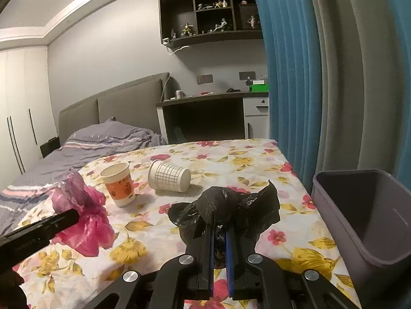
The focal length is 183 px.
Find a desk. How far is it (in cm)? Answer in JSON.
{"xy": [205, 113], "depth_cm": 165.2}
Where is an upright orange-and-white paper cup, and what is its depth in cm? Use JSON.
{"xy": [118, 184], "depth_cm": 32.6}
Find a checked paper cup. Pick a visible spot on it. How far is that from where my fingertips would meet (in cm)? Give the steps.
Where the fingertips would meet: pixel (221, 231), depth ≈ 12.9 cm
Checked paper cup: pixel (169, 175), depth ≈ 36.2 cm
Ahead = object depth - fingertip depth = 36.2 - 12.9 = 23.3 cm
Right of the fingertips ≈ -10.2 cm
Down from the fingertips ≈ -4.6 cm
Total distance = √(ahead² + right² + down²) = √(23.3² + (-10.2)² + (-4.6)²) = 25.8 cm
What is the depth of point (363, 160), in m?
0.35
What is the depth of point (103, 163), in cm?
63.9
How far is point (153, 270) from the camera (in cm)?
21.4
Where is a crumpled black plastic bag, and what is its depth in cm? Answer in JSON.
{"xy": [226, 208], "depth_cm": 12.3}
